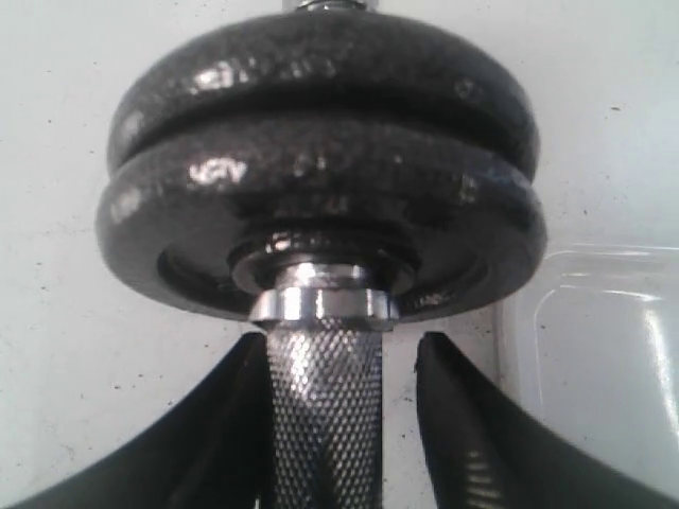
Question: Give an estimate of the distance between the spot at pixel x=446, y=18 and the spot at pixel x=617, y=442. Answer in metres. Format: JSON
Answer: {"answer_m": 0.169}

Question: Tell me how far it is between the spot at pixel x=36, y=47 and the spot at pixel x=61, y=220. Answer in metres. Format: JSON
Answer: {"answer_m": 0.052}

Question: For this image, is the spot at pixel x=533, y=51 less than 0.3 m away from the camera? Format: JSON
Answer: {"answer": true}

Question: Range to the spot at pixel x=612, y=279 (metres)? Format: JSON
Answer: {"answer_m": 0.202}

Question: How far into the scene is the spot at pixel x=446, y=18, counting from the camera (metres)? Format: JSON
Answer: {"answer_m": 0.209}

